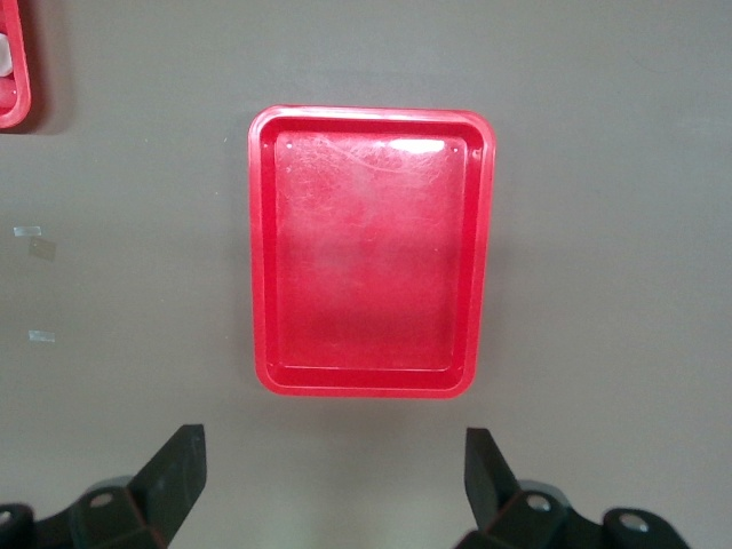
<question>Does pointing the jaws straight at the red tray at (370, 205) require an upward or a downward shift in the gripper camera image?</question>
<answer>up</answer>
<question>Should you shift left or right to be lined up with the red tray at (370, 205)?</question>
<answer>right</answer>
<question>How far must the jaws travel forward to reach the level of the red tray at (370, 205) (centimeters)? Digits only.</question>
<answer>36.2</answer>
